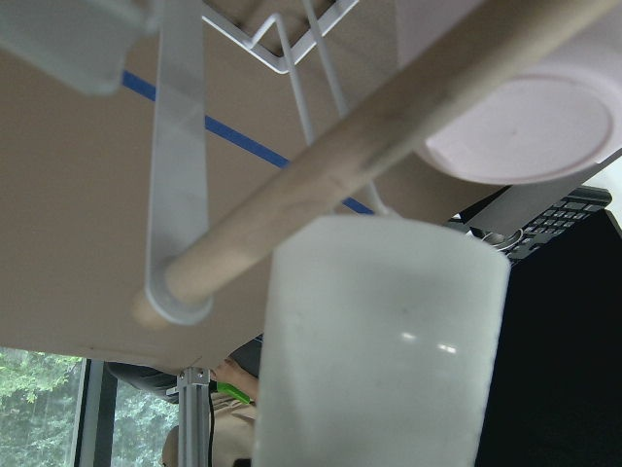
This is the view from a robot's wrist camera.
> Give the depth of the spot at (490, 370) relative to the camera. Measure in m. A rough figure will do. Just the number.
0.12
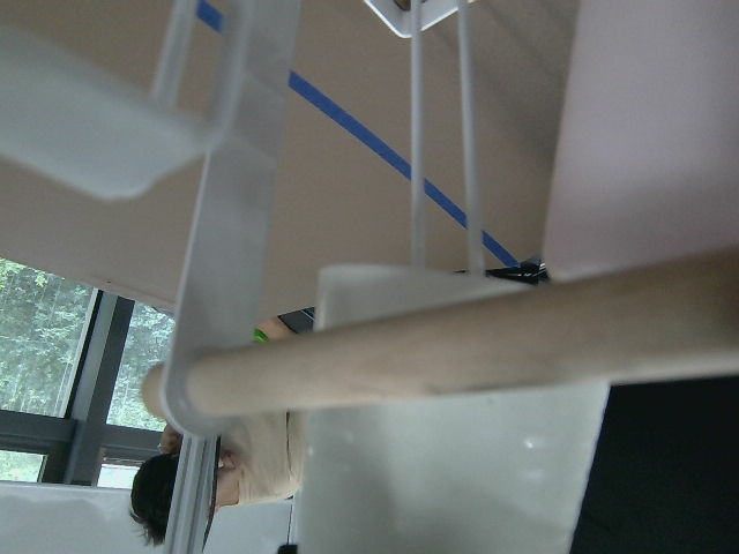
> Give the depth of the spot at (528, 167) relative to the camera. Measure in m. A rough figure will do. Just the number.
0.32
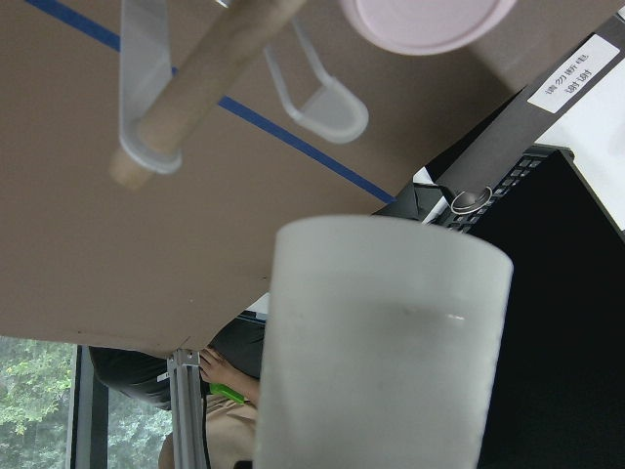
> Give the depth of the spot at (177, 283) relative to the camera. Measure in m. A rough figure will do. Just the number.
0.51
